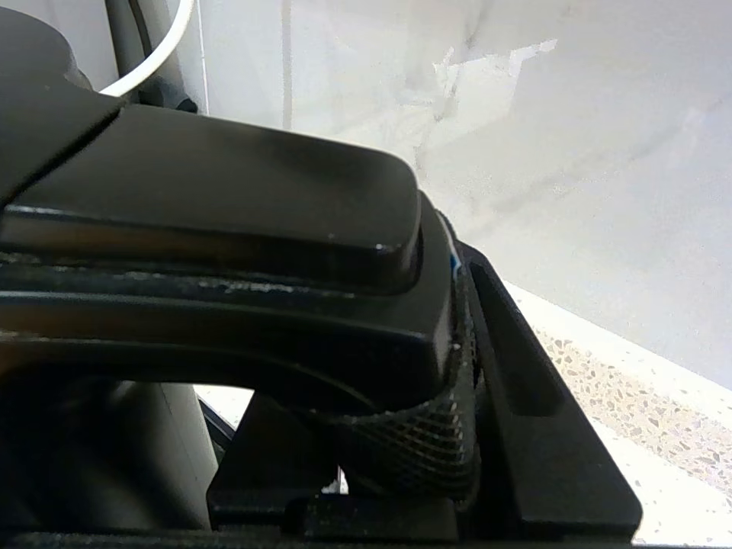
Q1. Not the pixel distance, the real one: how far is the point at <643, 82> from the point at <460, 203> (m)?
A1. about 0.112m

Q2. Estimate the distance between the camera and the point at <460, 203>. Answer in m.
A2. about 0.294m

Q3. What's the distance to the point at <566, 78> from the camera position (m)?
A3. about 0.229m

Q4. is the camera less than 0.4m away from the point at <432, 136>
Answer yes or no.
A4. yes

Q5. Are the camera and the point at <390, 76> more than 0.2m apart? Answer yes or no.
A5. yes

